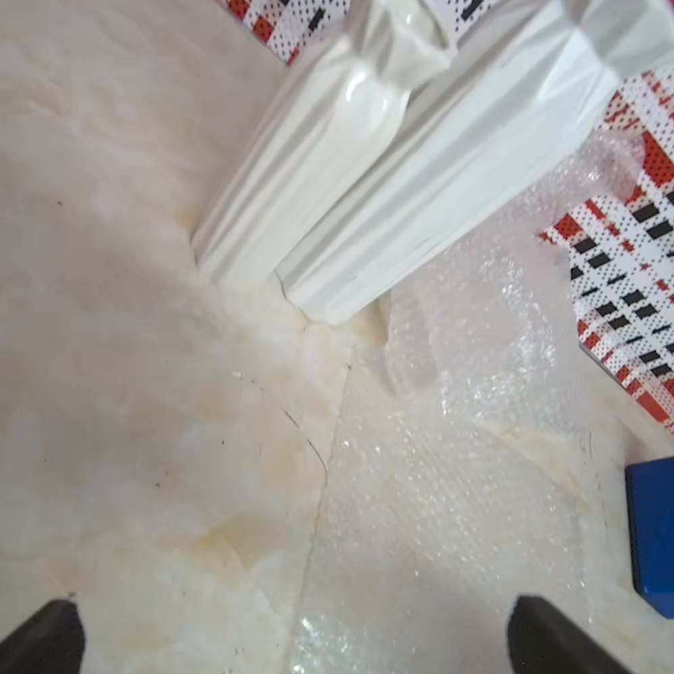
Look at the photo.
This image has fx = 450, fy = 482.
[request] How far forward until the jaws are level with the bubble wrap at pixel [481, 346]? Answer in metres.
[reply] 0.259 metres.
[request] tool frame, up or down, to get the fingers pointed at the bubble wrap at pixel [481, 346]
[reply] Down.
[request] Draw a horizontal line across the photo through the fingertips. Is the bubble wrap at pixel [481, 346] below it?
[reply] No.
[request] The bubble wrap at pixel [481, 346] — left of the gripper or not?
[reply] No.
